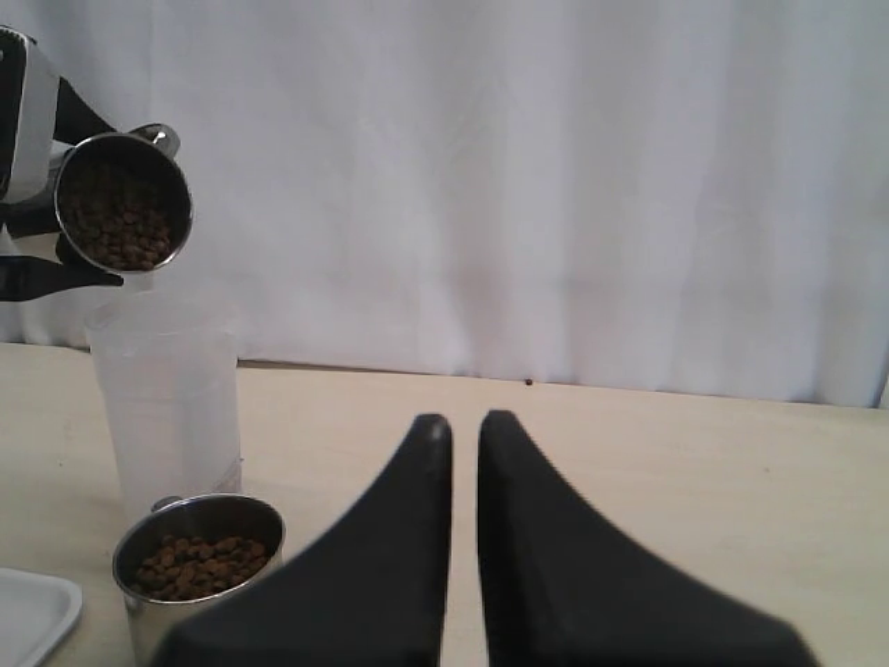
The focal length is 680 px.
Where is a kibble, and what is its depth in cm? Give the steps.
Position in the image: (113, 211)
Edge pixels: (115, 166), (115, 268)
Span in pixels = 268 - 166 = 102 px
Physical span ≈ 4.6 cm
Depth = focal length · physical span / span in pixels = 680 · 4.6 / 102 = 30.7 cm
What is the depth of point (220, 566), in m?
0.369
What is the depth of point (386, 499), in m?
0.084
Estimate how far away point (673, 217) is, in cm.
64.4
